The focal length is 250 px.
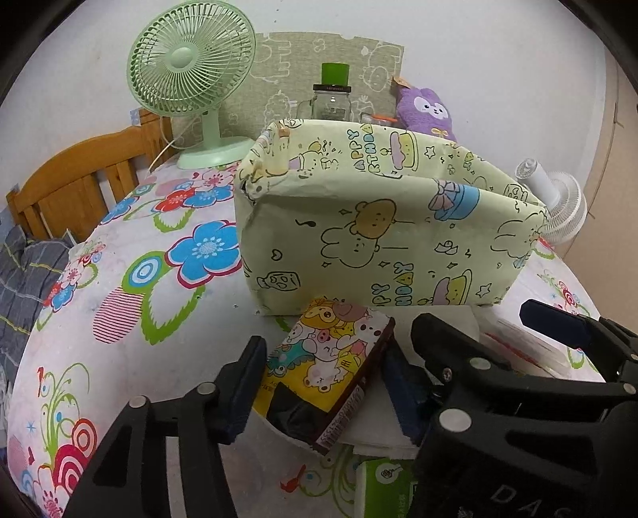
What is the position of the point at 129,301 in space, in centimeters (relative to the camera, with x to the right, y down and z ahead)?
(-16.1, 1.9, 16.0)

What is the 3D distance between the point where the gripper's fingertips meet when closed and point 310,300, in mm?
26

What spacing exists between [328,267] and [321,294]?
0.021 meters

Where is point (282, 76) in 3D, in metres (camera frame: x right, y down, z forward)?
(-0.088, -0.459, 0.411)

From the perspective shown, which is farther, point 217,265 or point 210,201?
point 210,201

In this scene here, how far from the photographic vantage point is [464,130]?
519mm

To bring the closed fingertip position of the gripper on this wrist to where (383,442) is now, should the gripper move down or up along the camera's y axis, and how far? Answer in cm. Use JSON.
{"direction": "down", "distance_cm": 3.2}

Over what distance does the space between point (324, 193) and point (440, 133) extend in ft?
1.622

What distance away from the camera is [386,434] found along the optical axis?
0.084 m

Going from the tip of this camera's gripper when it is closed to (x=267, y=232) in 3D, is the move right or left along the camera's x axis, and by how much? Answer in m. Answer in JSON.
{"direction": "left", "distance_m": 0.023}

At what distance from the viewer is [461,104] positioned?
18.21 inches

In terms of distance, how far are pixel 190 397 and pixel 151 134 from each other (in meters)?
0.628

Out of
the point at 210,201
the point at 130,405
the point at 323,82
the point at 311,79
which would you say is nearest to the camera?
the point at 130,405

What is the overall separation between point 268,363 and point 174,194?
31.5 centimetres

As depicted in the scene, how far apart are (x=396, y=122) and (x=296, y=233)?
1.781 feet

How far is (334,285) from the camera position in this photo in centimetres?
13.5

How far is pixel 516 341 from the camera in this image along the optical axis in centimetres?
12.3

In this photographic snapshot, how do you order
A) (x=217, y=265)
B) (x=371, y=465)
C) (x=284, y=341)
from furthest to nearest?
(x=217, y=265) → (x=284, y=341) → (x=371, y=465)

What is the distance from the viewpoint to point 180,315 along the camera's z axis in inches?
6.14

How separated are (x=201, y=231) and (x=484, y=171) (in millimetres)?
280

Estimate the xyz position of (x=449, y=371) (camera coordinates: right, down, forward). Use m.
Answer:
(0.042, 0.030, 0.068)

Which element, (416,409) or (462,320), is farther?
(462,320)

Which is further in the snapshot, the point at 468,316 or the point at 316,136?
the point at 316,136

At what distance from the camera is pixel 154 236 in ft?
0.732

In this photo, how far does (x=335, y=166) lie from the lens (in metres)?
0.225

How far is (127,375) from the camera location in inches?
4.58

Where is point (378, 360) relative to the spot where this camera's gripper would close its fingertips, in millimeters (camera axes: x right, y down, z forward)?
(25, 1, -31)
